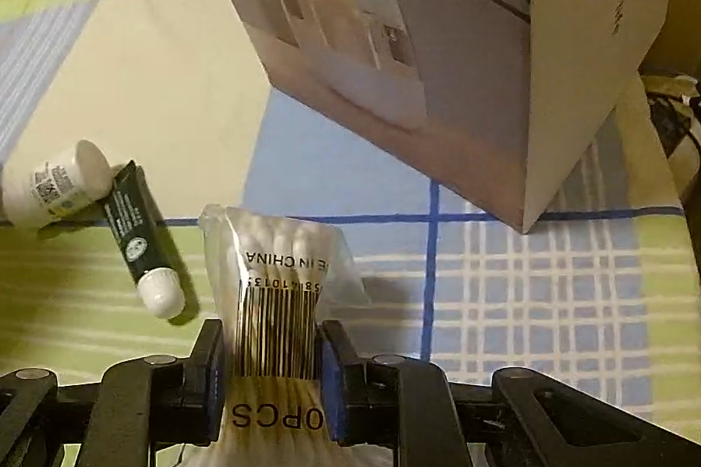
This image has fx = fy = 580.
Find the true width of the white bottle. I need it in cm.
2.7
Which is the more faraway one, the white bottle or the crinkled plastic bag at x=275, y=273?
white bottle
